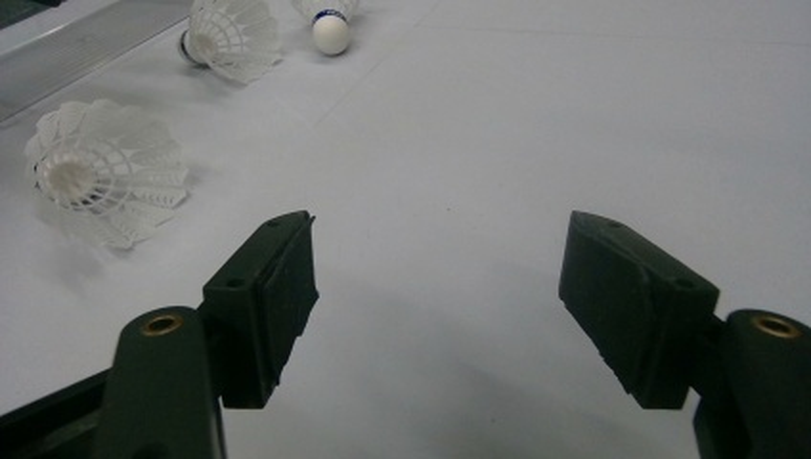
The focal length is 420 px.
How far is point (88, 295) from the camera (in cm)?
17.2
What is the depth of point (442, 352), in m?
0.132
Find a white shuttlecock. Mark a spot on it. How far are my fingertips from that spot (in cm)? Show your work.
Where the fingertips would meet: at (437, 253), depth: about 11.2 cm
White shuttlecock: at (106, 169), depth: about 18.1 cm
Ahead = object depth - fingertip depth = 18.1 - 11.2 = 6.9 cm
Right of the fingertips: about -13.9 cm
Down from the fingertips: about -3.3 cm
Total distance = sqrt(ahead^2 + right^2 + down^2) = sqrt(6.9^2 + (-13.9)^2 + (-3.3)^2) = 15.9 cm
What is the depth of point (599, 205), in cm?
16.7
